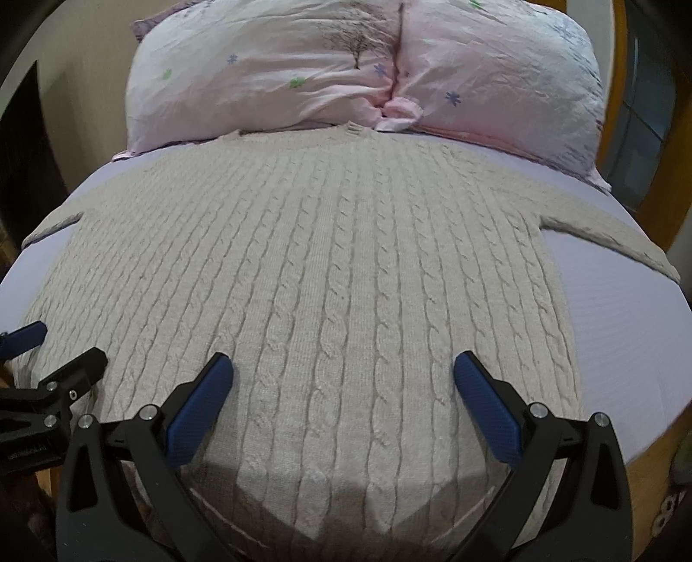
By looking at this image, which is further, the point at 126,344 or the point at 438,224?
the point at 438,224

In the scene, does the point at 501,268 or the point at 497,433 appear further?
the point at 501,268

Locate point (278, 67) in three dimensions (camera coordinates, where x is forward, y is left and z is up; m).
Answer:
(0.280, 0.097, 0.313)

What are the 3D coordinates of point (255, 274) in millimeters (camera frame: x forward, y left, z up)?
(156, 55, 5)

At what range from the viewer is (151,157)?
319mm

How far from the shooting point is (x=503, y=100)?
0.915 feet

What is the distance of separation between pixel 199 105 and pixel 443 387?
0.469 m

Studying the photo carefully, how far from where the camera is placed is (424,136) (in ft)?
1.155

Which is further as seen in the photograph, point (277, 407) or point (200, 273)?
point (200, 273)

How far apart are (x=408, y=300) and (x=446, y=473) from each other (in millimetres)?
92

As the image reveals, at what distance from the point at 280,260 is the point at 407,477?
0.455 feet

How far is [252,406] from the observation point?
0.338 ft

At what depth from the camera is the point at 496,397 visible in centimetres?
7.6

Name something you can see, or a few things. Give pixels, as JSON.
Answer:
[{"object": "bed", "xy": [627, 331]}]

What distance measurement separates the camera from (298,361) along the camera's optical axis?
119 millimetres

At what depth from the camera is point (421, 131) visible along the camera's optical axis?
0.364 metres

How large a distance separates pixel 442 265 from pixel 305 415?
0.119m

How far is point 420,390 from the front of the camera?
109 mm
